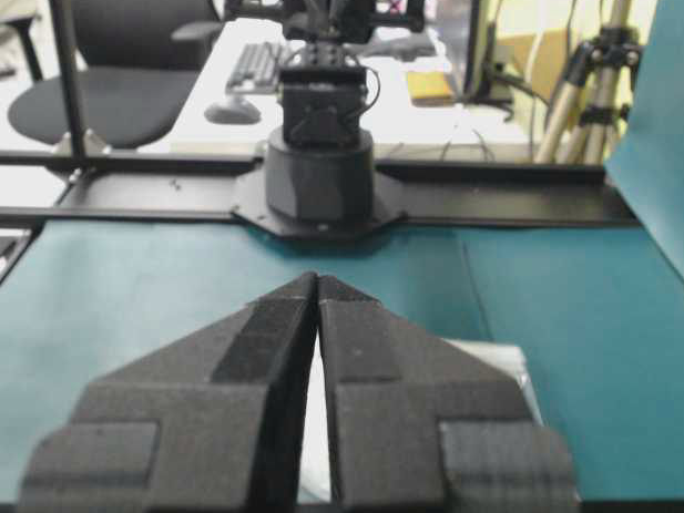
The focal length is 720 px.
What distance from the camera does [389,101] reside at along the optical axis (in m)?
1.26

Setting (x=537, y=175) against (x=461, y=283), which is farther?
(x=537, y=175)

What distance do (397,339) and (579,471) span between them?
437 millimetres

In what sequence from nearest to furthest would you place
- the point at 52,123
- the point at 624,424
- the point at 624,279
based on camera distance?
the point at 624,424
the point at 624,279
the point at 52,123

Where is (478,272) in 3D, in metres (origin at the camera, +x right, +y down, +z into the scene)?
(0.134, 0.015, 0.709)

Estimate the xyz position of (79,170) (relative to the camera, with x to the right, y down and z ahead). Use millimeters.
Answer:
(-325, -107, 888)

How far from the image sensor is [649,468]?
49.4 cm

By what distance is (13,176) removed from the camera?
876 millimetres

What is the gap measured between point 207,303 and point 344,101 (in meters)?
0.23

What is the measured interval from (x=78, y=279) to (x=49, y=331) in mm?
82

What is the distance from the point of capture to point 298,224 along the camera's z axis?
2.427 ft

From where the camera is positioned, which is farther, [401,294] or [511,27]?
[511,27]

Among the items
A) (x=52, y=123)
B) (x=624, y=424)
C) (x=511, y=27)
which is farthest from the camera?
(x=52, y=123)

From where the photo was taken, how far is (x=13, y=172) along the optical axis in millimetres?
889

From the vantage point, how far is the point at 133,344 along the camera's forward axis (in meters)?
0.59

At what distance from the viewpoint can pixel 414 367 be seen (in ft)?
0.30

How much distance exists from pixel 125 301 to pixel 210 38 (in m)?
1.51

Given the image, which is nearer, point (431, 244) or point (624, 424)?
point (624, 424)

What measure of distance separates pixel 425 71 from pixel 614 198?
60.6 cm

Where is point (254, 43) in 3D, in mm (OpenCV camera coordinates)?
(-183, -445, 1510)

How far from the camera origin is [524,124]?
1.19 metres

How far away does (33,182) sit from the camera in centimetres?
86.5

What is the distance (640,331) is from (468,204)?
10.43 inches
